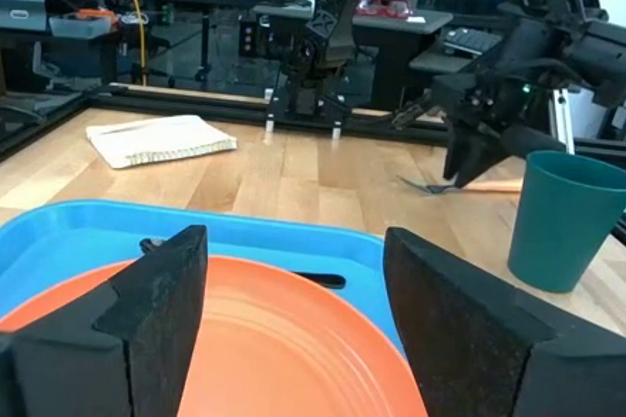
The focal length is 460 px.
Query: What forward distance along the gripper's axis separates the fingertips from the cup located at [578, 195], in millimeters?
Result: That'd be 245 millimeters.
Query: If the end effector travels 200 millimeters straight along where it's pointed, does it stop short of the tray located at [69, 238]? Reply YES or NO.
Result: YES
Query: The cup located at [578, 195] is on the left or the right of the end effector?
Result: That's right.
